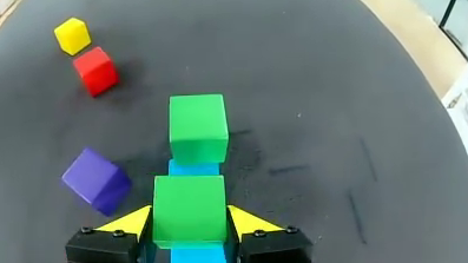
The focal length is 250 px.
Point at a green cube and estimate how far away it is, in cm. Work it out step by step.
Location: (197, 116)
Endpoints: (199, 96), (199, 163)
Size in the image = 163 - 96 = 67 px
Real size: about 3.8 cm
Depth = focal length * real size / size in the image = 250 * 3.8 / 67 = 14.2 cm
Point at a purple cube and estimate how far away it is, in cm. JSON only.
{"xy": [94, 179], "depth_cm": 14.2}
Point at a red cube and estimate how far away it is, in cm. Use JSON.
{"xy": [94, 67], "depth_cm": 20.4}
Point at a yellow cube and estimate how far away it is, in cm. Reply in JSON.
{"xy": [71, 33], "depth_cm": 24.8}
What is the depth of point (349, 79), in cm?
22.9
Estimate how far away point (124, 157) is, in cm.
18.4
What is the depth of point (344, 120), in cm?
19.8
